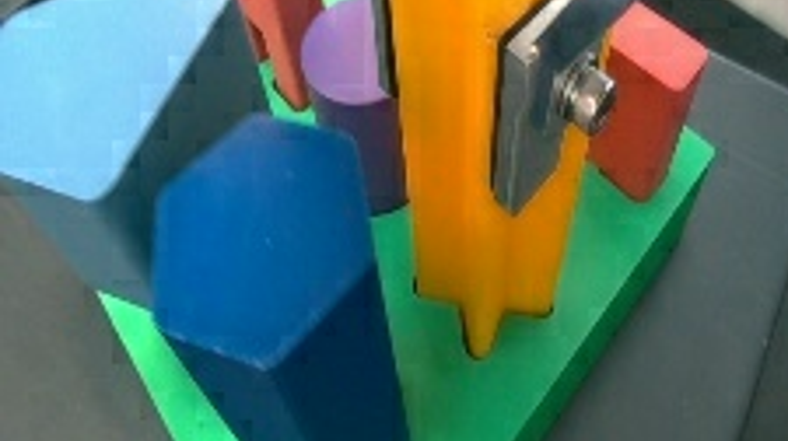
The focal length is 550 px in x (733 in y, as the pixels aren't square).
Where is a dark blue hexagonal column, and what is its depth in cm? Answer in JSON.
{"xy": [302, 320], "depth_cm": 10.4}
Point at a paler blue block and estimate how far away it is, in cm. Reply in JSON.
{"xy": [124, 75], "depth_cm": 14.1}
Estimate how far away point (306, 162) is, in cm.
12.1
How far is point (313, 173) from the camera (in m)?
0.120
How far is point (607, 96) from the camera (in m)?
0.121
